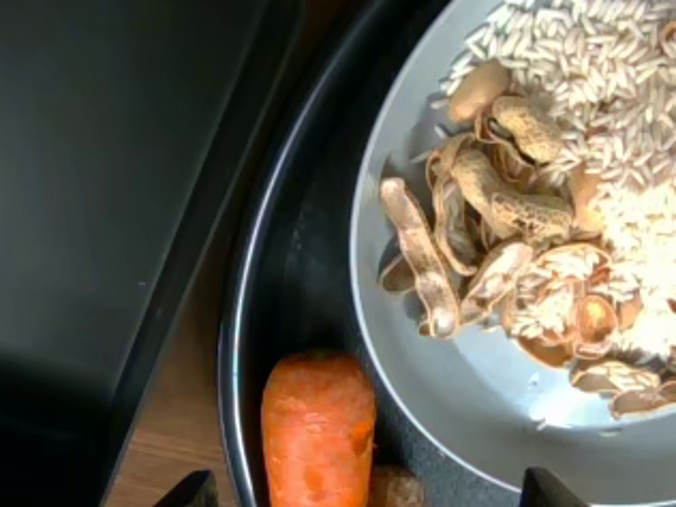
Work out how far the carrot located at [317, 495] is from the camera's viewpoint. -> I'd say 19.6 cm.
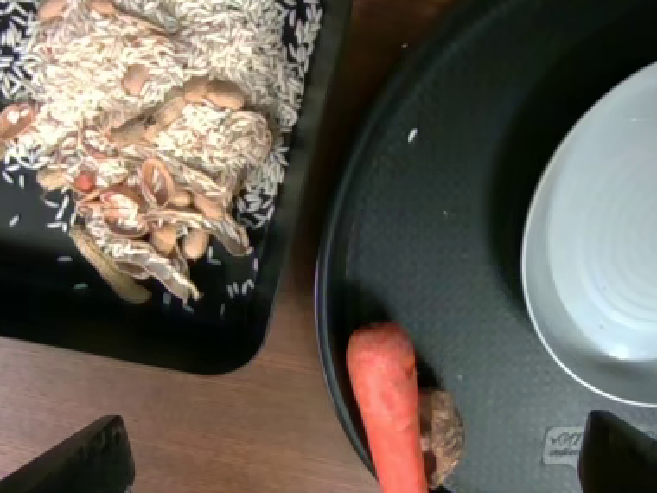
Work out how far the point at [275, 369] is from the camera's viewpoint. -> I'd say 30.0 cm.
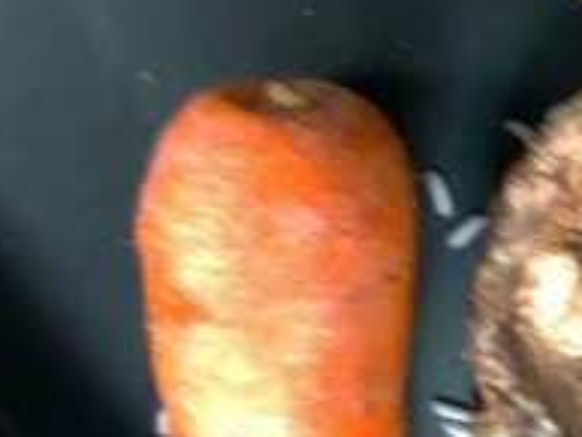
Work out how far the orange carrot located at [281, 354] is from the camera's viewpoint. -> I'd say 11.0 cm.
